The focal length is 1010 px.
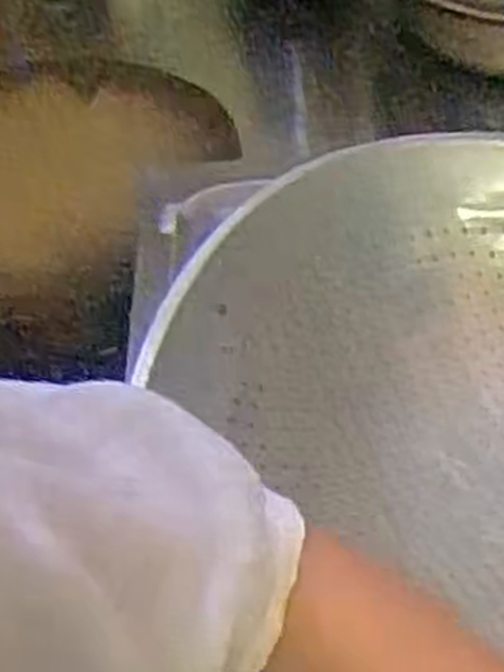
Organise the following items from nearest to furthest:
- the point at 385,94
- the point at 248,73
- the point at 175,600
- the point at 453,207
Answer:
the point at 175,600
the point at 453,207
the point at 385,94
the point at 248,73

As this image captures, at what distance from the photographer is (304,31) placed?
1288 mm

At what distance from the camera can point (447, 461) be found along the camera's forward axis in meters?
0.743

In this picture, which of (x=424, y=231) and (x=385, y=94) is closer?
(x=424, y=231)

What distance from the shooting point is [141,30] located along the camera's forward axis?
1.435 metres

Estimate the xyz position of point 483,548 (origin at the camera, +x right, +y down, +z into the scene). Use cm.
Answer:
(16.1, 14.8, 68.6)

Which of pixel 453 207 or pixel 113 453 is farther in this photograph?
pixel 453 207

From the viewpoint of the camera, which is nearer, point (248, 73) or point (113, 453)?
point (113, 453)

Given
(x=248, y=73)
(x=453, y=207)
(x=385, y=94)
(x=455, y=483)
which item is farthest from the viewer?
(x=248, y=73)

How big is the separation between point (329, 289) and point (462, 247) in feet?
0.381

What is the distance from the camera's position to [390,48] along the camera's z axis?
1.199 meters

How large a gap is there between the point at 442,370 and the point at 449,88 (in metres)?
0.514

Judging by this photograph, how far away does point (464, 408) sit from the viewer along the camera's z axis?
769 mm

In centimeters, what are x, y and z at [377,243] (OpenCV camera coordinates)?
(10.1, -7.4, 81.2)

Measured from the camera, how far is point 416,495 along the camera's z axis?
72.2 cm

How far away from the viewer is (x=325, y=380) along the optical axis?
30.01 inches

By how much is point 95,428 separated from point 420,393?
468 millimetres

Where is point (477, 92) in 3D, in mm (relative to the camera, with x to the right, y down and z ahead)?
(261, -280, 1170)

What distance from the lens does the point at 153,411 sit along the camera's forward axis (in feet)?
1.186

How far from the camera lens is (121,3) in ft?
4.660

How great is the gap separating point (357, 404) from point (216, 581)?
0.437m

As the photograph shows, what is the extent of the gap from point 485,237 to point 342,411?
19.0 centimetres

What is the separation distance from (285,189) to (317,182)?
0.099ft
